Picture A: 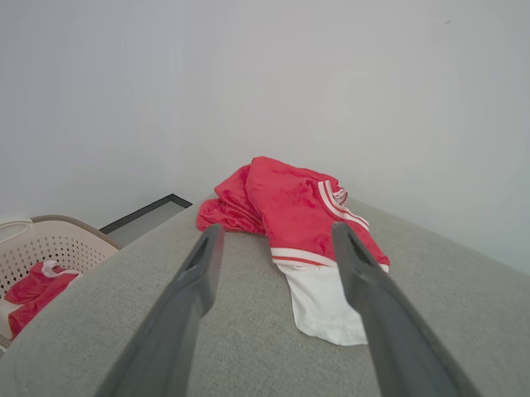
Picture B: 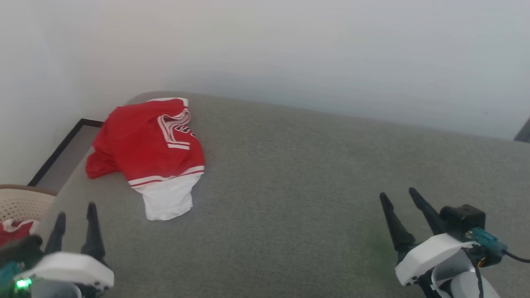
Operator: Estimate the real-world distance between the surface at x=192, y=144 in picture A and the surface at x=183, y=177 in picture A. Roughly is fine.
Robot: approximately 131 mm
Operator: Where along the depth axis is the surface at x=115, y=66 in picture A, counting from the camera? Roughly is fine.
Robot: approximately 629 mm
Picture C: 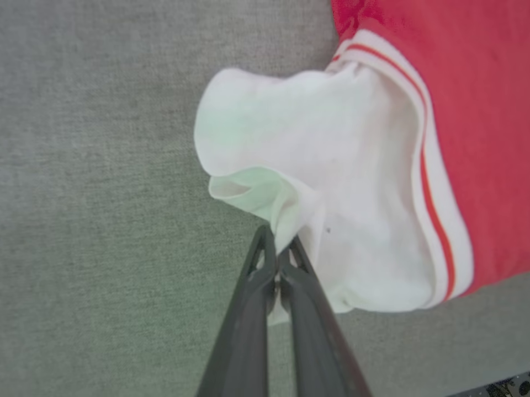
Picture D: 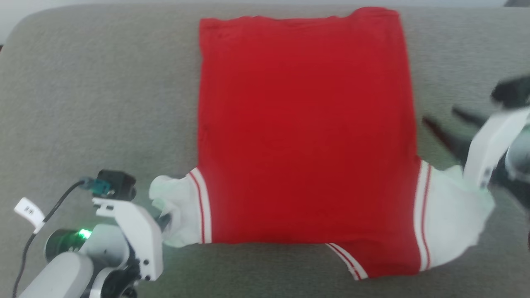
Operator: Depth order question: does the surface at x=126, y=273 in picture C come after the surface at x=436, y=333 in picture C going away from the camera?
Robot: no
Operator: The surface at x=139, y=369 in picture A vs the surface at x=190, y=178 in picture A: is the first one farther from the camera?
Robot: no
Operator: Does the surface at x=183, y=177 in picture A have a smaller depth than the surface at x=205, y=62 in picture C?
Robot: no
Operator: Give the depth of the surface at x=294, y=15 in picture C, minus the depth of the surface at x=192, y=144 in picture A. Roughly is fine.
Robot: -719 mm
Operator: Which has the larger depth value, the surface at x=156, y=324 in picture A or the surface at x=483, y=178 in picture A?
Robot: the surface at x=483, y=178 in picture A
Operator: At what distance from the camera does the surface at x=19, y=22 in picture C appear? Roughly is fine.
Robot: approximately 103 mm
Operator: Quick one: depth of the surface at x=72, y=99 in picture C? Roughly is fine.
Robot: approximately 107 mm
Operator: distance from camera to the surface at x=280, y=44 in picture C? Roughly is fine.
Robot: approximately 112 mm
